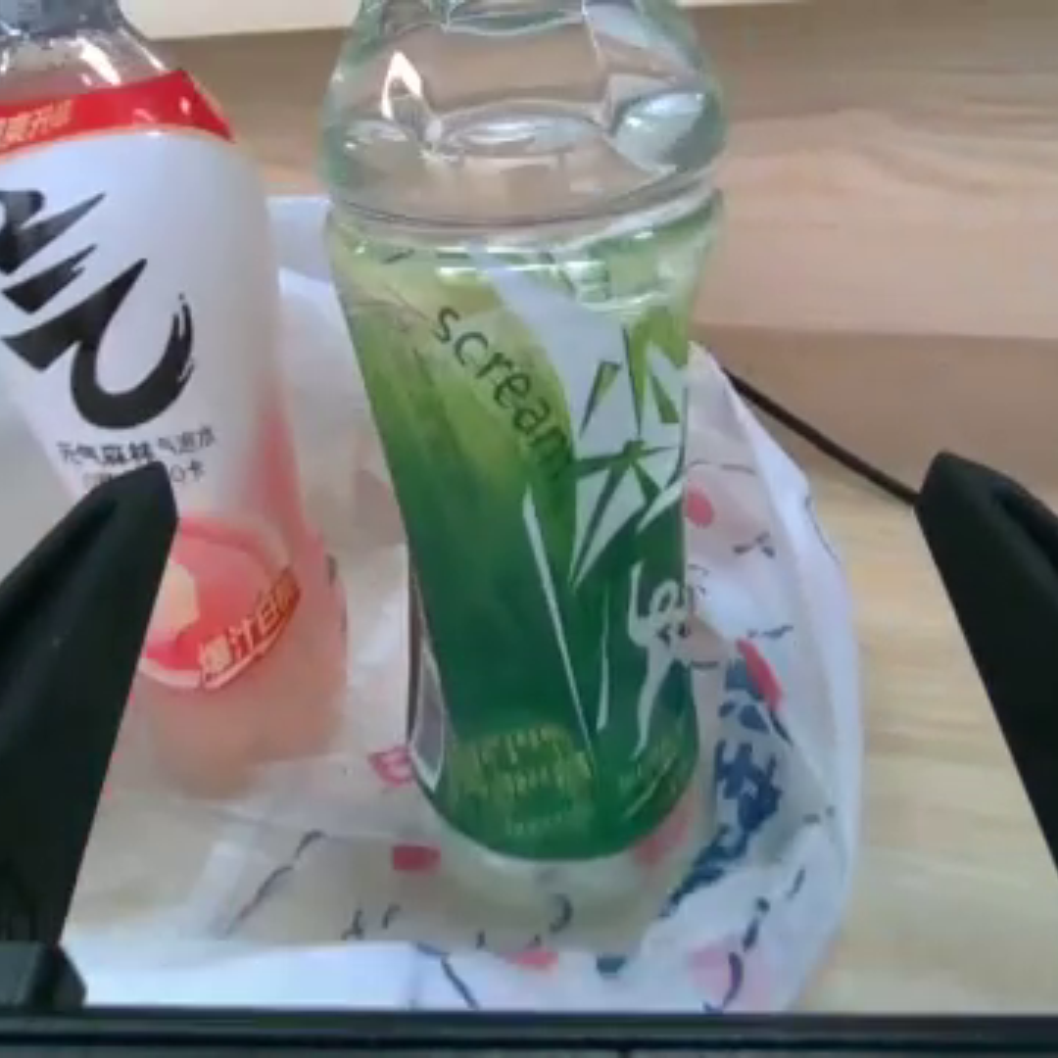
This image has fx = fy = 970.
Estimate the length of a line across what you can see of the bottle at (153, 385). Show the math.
Actual size: about 5.4 cm
Endpoints: (26, 414), (276, 358)
Size in the image = sqrt((276 - 26)^2 + (414 - 358)^2) = 256 px
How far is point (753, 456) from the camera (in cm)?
27.8
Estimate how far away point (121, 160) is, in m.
0.18
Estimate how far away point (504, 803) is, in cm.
21.1
